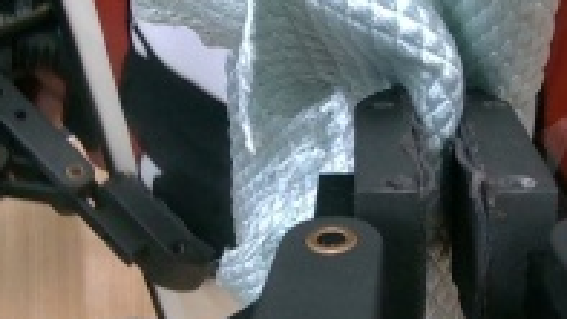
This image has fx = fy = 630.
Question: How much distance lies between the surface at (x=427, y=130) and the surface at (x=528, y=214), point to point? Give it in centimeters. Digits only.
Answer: 2.3

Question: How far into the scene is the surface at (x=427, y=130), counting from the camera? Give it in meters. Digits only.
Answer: 0.089

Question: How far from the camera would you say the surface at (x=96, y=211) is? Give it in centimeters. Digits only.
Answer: 19.1

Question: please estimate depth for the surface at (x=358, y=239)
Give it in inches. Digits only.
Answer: 2.7

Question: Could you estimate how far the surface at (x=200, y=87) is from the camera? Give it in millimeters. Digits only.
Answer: 148

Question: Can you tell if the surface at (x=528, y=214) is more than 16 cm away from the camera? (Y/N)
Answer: N

